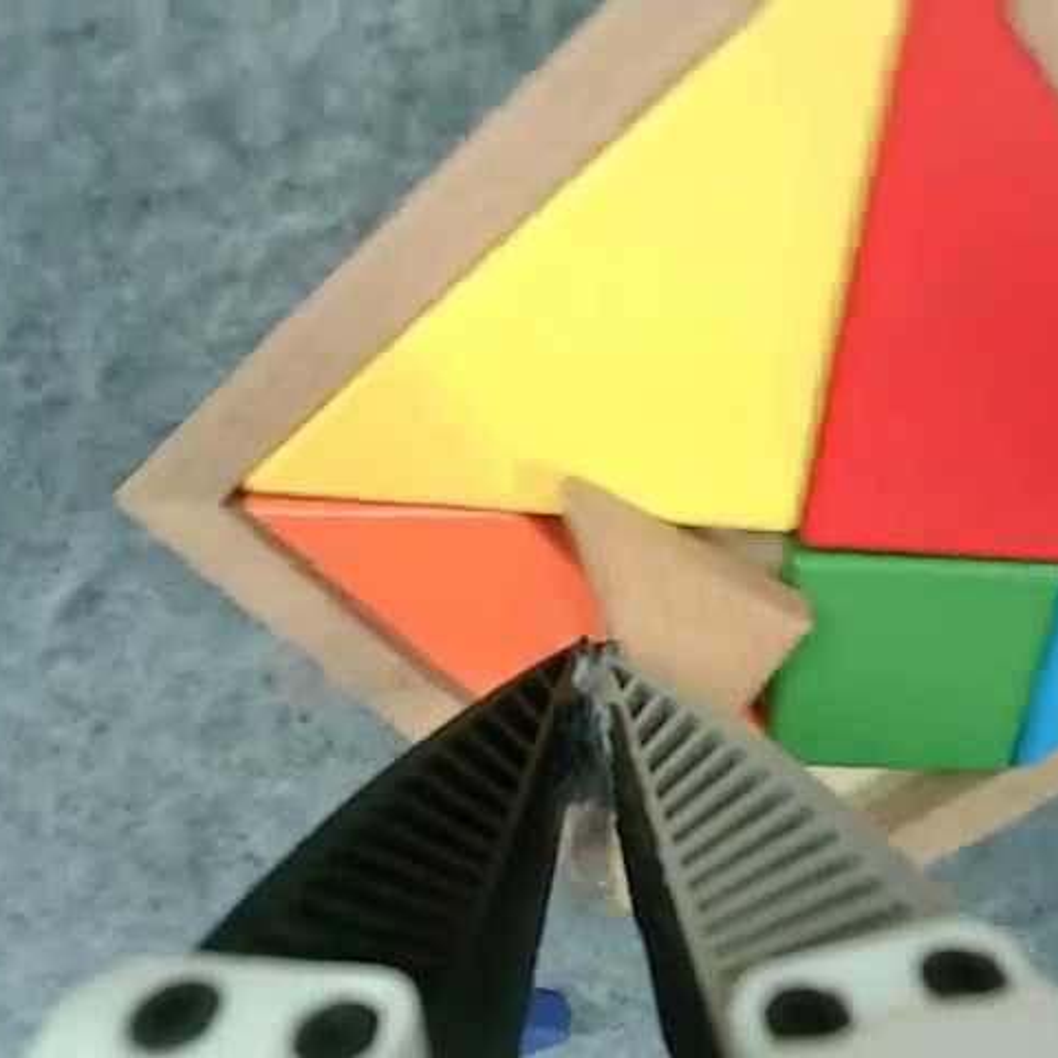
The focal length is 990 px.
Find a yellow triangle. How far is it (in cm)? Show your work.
Location: (642, 287)
Endpoints: (542, 207), (803, 494)
Span in the image = √((803 - 542)² + (494 - 207)²) = 388 px
Physical span ≈ 4.5 cm
Distance = focal length × physical span / span in the image = 990 × 4.5 / 388 = 11.5 cm
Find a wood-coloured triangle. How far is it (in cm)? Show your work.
Location: (675, 585)
Endpoints: (576, 548), (781, 660)
Span in the image = √((781 - 576)² + (660 - 548)²) = 234 px
Physical span ≈ 3.0 cm
Distance = focal length × physical span / span in the image = 990 × 3.0 / 234 = 12.7 cm
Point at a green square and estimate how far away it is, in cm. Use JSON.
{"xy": [915, 651], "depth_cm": 13.3}
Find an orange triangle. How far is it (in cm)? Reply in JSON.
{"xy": [455, 585], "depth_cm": 13.3}
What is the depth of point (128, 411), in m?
0.13
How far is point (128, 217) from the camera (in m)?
0.12
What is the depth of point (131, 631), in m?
0.15
